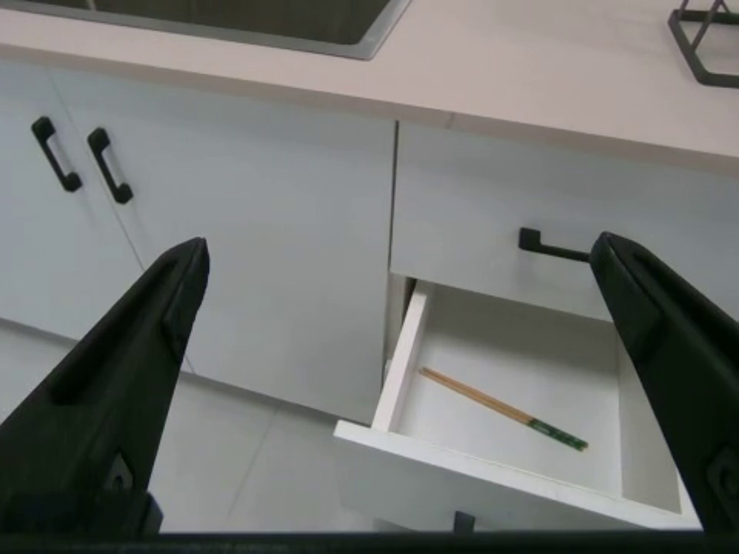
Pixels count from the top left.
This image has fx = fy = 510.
From the viewpoint of this photo, pixel (430, 136) is 47 centimeters away.
The range from the camera to pixel (522, 476) is 47 centimeters.
The camera is separated from pixel (299, 156) by 53 centimeters.
Of the two, pixel (447, 90) and pixel (74, 314), the one nearest the camera is pixel (447, 90).
Pixel (293, 120) is at a depth of 50 centimeters.
The actual distance between pixel (430, 136) and pixel (293, 120) is close to 14 centimeters.
Straight-line distance, pixel (447, 90) to pixel (299, 156): 17 centimeters.
